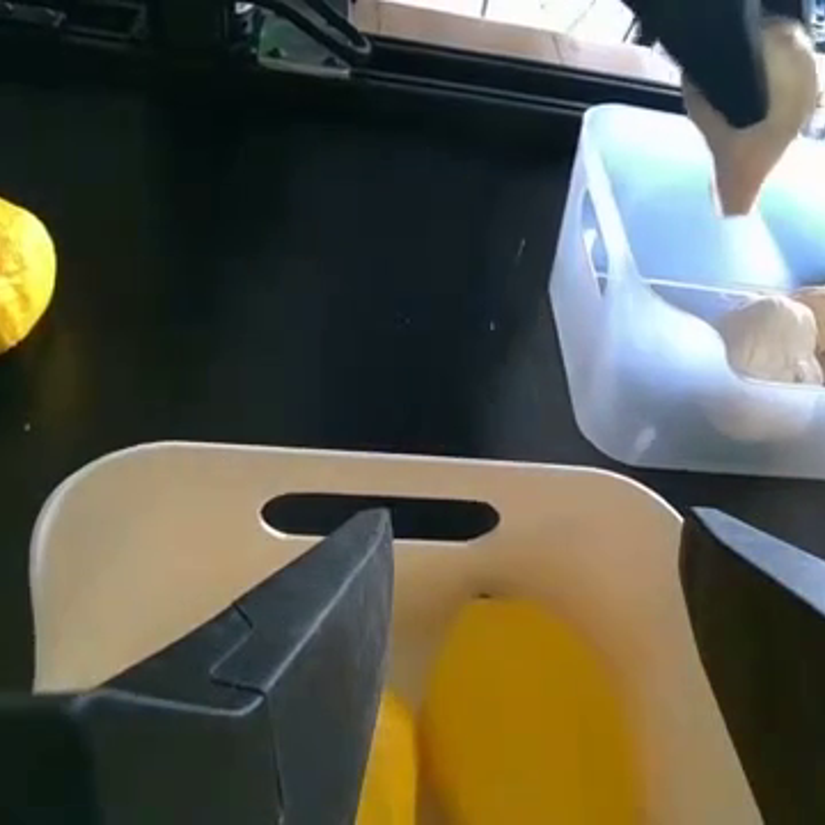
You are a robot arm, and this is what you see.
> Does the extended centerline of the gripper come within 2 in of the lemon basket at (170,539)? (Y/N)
N
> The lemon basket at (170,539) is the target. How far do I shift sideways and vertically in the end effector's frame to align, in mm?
82 mm left; 33 mm down
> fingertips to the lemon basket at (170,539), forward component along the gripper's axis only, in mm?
about 57 mm
